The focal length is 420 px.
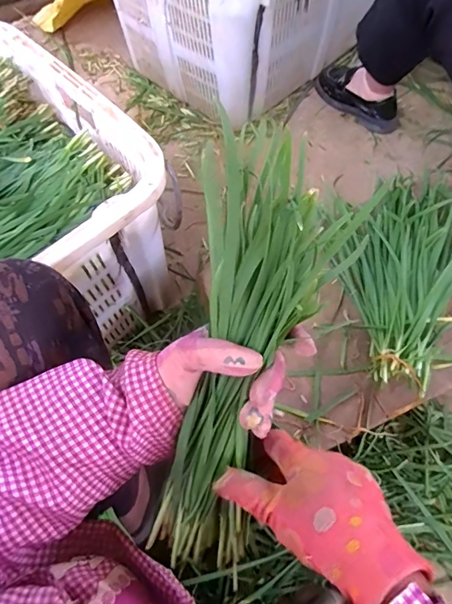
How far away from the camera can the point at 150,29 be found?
929 mm

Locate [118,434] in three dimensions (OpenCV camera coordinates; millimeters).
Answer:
(-82, 101, 323)

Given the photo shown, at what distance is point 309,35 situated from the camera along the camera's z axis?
3.128 feet

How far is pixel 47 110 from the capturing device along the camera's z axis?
0.665 meters

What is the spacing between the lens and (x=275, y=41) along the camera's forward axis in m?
0.883

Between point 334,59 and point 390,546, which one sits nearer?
point 390,546

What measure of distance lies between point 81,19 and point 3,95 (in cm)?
83.1

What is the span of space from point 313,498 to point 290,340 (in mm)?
106

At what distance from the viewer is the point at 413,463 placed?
2.117 ft

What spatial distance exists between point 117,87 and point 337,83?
56.5cm

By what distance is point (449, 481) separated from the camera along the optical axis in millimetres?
641

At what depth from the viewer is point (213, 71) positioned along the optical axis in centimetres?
89.8

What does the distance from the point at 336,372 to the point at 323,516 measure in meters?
0.275

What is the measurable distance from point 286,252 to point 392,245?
361mm

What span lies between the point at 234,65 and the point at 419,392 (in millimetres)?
749

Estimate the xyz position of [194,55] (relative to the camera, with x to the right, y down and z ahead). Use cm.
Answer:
(-6.5, -51.7, 89.0)

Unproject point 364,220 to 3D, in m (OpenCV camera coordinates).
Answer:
(0.202, -0.119, 0.617)

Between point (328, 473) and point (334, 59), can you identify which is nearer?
point (328, 473)

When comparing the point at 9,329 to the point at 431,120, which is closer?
the point at 9,329

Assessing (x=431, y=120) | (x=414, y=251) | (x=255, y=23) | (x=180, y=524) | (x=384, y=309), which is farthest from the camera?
(x=431, y=120)

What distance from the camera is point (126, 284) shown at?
62.9cm

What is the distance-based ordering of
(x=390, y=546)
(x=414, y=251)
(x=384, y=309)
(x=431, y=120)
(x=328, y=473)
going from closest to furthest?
(x=390, y=546) < (x=328, y=473) < (x=384, y=309) < (x=414, y=251) < (x=431, y=120)

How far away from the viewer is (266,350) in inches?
11.80
